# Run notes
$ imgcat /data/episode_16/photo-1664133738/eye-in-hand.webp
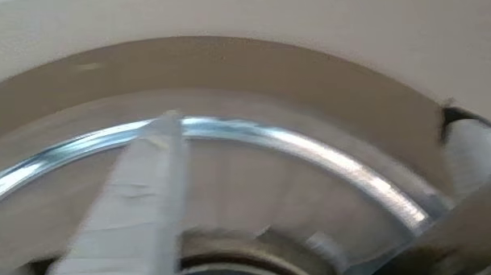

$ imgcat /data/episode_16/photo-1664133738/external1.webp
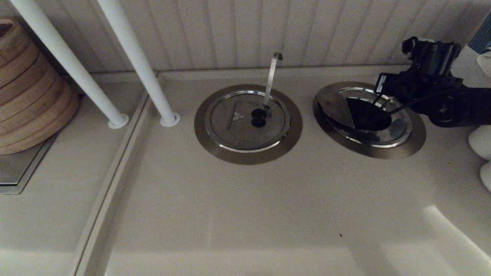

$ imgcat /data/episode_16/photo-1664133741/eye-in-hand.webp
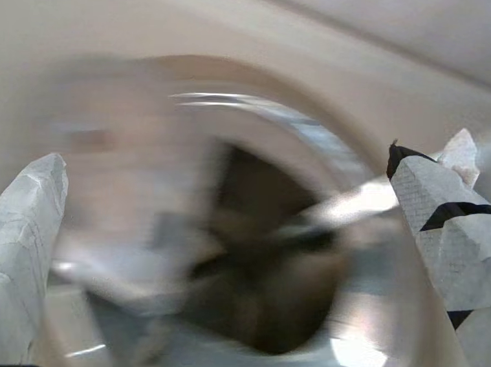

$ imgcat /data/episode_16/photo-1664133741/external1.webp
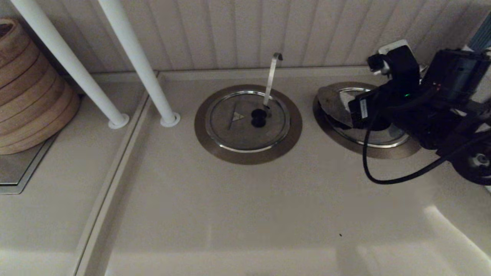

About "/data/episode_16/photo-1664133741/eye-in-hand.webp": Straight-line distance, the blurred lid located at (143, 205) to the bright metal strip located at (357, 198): 0.168 metres.
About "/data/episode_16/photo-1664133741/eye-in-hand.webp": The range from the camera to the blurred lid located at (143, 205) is 0.249 metres.
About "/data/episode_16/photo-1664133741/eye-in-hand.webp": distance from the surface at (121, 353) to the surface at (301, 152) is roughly 0.192 metres
